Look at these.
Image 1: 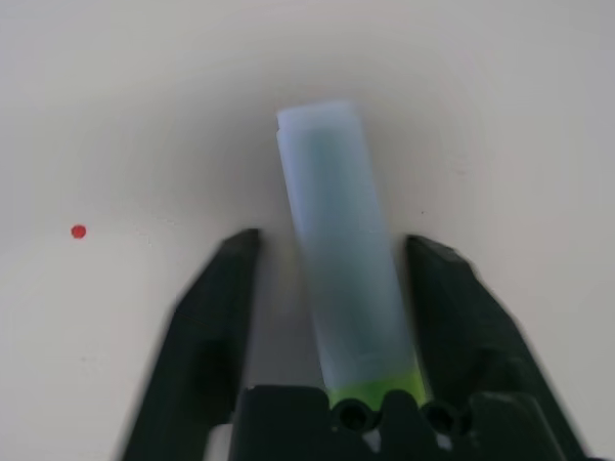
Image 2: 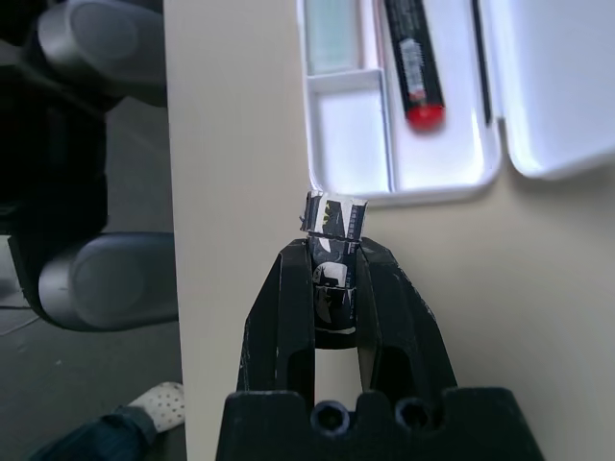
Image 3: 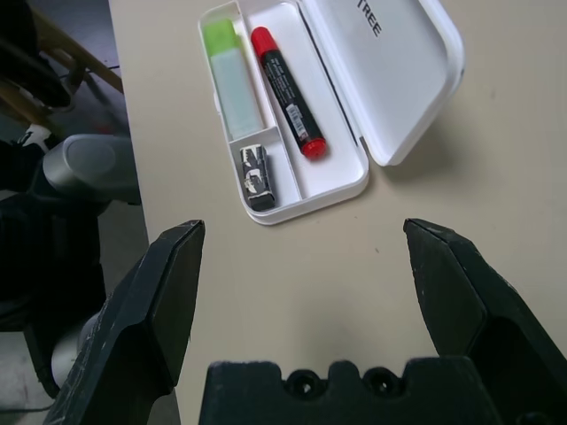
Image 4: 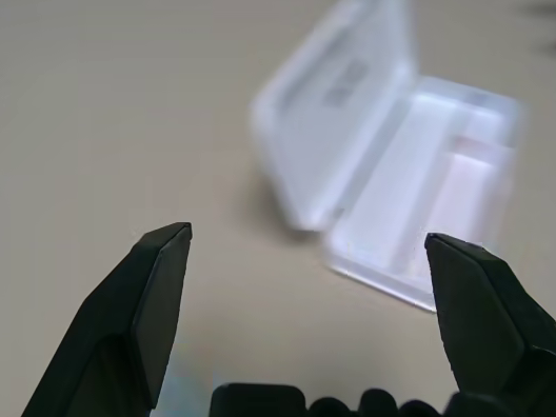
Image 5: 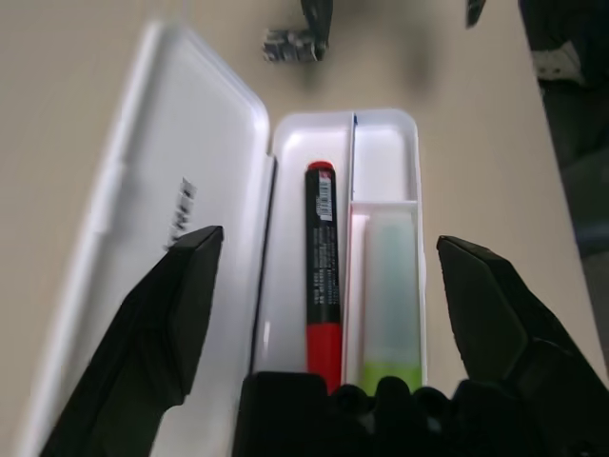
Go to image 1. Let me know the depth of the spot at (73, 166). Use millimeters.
116 mm
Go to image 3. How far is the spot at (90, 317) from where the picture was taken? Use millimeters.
370 mm
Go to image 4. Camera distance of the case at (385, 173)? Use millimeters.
277 mm
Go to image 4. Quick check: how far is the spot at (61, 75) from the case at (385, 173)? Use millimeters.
296 mm
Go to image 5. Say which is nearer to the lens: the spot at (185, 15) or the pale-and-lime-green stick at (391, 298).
the pale-and-lime-green stick at (391, 298)
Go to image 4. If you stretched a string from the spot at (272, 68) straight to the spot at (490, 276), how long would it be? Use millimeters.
312 mm
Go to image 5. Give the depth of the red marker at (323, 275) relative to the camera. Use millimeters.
193 mm
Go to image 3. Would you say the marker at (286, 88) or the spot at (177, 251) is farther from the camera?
the marker at (286, 88)
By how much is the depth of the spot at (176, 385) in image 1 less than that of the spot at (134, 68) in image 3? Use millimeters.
248 mm
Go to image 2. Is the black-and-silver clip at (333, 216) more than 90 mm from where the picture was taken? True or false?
true
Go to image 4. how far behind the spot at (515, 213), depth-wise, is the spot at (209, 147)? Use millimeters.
47 mm
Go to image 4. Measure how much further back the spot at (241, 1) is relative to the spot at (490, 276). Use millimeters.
363 mm
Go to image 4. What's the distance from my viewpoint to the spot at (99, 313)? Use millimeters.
79 mm
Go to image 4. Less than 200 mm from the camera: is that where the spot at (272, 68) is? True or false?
false
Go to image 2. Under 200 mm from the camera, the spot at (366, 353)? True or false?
true
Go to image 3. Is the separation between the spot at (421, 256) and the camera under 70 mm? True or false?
false
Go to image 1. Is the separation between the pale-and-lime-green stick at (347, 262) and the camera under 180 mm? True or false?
true
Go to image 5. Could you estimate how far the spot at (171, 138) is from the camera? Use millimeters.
175 mm
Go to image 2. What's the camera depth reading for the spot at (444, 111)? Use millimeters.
176 mm
